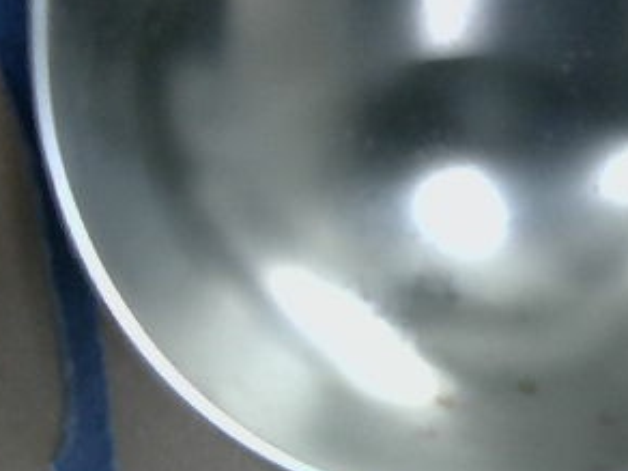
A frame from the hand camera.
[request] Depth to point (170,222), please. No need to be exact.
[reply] around 0.13 m
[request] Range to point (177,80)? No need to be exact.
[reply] around 0.13 m
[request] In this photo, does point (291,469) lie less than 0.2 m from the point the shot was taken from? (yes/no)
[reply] yes
